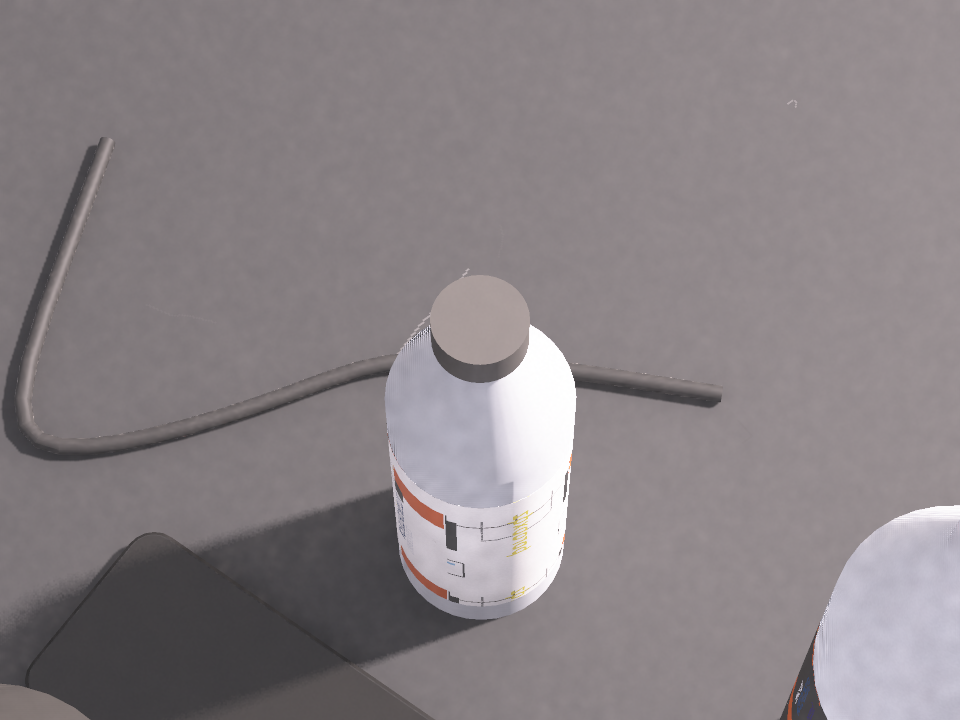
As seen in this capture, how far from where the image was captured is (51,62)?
93.9cm

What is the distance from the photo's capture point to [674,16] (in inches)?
37.31

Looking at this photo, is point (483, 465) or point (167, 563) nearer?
point (483, 465)

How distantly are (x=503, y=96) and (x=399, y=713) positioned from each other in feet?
0.874

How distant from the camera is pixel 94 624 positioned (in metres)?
0.826

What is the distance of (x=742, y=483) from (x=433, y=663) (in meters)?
0.136

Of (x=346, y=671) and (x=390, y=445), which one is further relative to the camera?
(x=346, y=671)

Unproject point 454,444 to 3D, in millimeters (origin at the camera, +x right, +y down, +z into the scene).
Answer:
(-8, 26, 708)

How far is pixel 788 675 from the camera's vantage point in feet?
2.709

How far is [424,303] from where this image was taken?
2.922 ft

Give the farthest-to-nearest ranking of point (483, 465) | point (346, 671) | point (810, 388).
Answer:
point (810, 388) > point (346, 671) > point (483, 465)

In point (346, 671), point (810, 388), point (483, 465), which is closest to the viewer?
point (483, 465)

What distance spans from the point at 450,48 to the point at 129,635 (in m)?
0.282

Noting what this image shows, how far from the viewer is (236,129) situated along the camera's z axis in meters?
0.925

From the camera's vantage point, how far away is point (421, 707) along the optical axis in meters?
0.821

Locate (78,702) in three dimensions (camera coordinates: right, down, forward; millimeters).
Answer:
(-144, 123, 813)

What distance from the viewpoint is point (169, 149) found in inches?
36.25

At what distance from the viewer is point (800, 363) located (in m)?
0.879

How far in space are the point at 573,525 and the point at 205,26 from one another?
0.268 metres

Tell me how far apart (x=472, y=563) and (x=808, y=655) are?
140 mm

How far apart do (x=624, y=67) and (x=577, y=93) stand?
0.077ft

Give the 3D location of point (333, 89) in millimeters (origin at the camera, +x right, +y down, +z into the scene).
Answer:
(-60, -111, 933)

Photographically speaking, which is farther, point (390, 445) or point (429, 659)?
point (429, 659)
